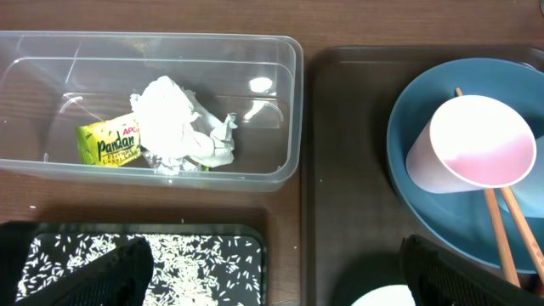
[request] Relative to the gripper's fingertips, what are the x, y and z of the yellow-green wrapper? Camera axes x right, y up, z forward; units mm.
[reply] [-186, 50, 214]
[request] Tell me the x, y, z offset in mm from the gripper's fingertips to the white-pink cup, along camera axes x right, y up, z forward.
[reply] [185, 35, 158]
